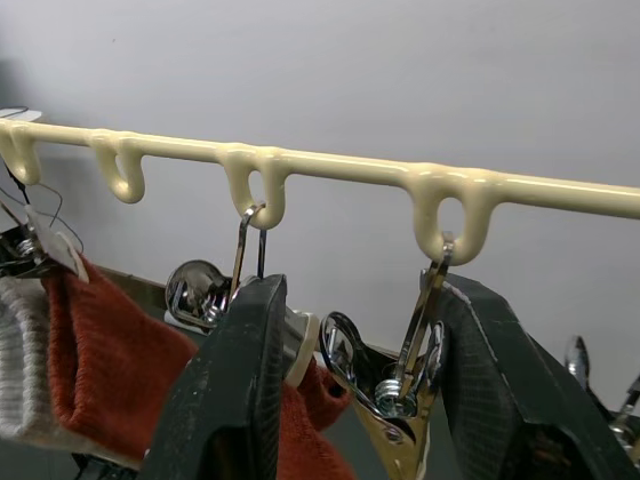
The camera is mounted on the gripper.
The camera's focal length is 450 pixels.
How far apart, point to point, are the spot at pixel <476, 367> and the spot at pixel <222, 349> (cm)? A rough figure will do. 4 centimeters.
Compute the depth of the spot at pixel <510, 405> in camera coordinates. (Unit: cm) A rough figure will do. 6 centimeters.
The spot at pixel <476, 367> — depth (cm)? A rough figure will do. 7 centimeters.
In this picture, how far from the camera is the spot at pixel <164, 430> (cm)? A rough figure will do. 6 centimeters.
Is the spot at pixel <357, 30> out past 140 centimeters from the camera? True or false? False.
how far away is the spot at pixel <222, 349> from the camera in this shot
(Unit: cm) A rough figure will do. 7 centimeters.
